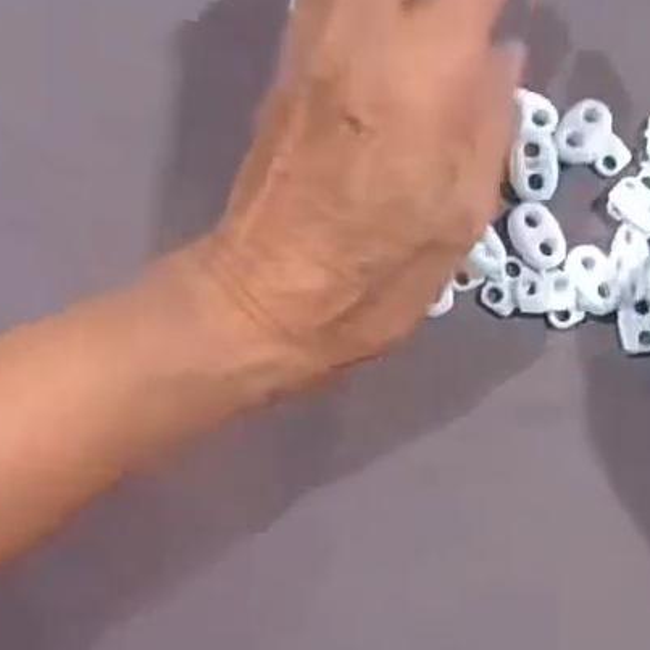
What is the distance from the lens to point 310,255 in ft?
0.776

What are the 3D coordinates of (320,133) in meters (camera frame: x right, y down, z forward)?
(-0.001, -0.049, 0.237)

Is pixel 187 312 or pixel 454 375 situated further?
pixel 454 375

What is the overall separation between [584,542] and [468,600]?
1.56 inches

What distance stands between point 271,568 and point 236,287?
0.295 ft

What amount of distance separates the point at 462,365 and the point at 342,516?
0.087 metres

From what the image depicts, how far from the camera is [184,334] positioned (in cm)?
23.5

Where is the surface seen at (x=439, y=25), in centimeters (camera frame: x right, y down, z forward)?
(2.8, -7.4, 22.7)

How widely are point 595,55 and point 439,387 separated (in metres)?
0.127

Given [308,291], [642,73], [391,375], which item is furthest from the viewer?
[391,375]

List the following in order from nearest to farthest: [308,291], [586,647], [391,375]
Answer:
[308,291] < [586,647] < [391,375]

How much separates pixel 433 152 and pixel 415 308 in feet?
0.139

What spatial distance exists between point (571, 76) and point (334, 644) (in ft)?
0.645

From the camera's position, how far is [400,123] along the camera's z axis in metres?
0.228

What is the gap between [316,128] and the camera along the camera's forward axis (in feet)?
0.782

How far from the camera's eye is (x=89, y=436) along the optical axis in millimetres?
233

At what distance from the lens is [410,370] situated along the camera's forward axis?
1.095 ft

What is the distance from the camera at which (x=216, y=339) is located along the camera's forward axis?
0.235 m

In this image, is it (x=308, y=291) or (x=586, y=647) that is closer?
(x=308, y=291)

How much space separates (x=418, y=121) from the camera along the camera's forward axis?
22.6 centimetres

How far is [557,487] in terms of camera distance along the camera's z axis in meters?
0.275

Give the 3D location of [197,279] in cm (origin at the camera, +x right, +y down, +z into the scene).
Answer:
(-3.2, -1.1, 24.2)

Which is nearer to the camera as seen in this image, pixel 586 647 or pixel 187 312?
pixel 187 312
